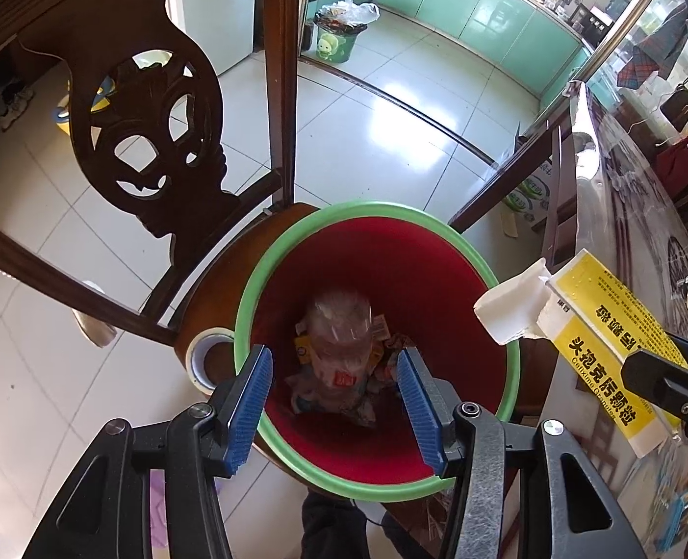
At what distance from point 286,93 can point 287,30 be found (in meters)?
0.088

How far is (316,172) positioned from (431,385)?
1062 mm

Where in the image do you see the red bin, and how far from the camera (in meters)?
(373, 214), 0.255 meters

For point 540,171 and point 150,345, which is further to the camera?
point 540,171

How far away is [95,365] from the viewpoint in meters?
0.684

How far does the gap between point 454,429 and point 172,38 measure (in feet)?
1.037

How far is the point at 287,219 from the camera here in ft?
1.696

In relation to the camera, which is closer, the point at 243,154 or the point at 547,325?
the point at 547,325

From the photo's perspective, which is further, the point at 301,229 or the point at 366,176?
the point at 366,176

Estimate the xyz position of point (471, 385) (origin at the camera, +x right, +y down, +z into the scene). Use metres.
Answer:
(0.132, 0.109, 0.277)

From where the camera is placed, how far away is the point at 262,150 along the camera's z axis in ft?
3.434

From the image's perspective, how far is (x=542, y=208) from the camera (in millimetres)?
1124

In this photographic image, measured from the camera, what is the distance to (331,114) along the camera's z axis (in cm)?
117.3

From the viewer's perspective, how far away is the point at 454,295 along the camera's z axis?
295 mm

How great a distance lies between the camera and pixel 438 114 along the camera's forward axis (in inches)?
52.64

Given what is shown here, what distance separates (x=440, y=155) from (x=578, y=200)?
1.066 metres

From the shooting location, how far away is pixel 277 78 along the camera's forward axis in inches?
11.79

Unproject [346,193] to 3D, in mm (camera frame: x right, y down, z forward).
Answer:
(12, -306, 1048)
